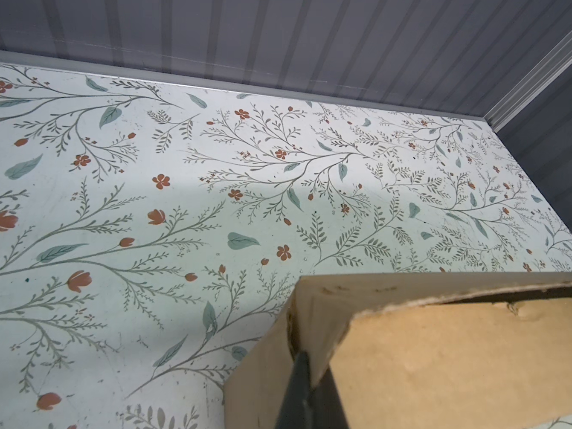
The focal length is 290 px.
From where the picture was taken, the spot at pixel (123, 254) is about 25.8 centimeters away.
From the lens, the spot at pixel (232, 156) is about 35.0 centimeters away.
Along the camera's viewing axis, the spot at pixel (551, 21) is 50.0 centimeters out.
